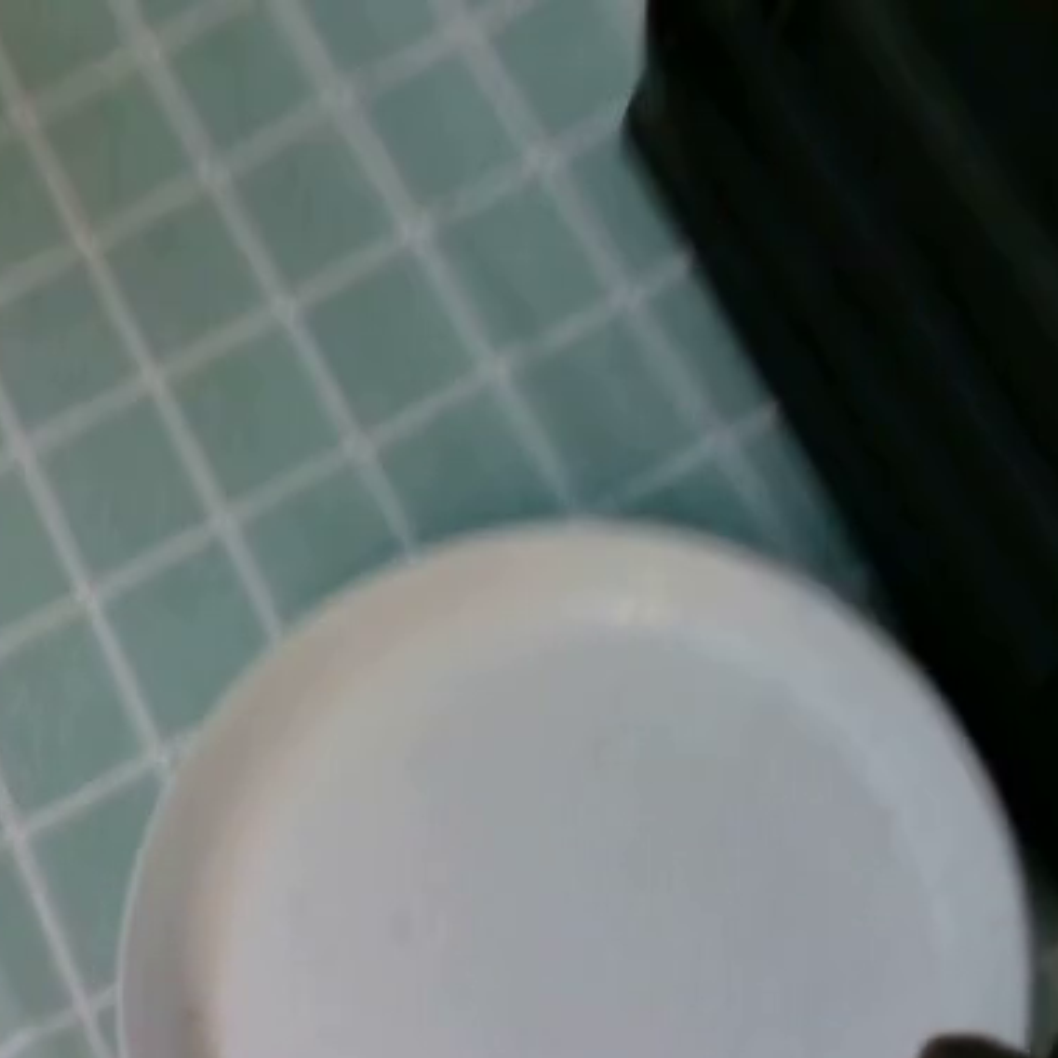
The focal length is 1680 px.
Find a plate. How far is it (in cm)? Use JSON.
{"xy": [568, 894], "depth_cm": 37.8}
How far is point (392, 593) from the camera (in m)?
0.40
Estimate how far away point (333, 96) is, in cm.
46.6
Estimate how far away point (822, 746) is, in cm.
37.5
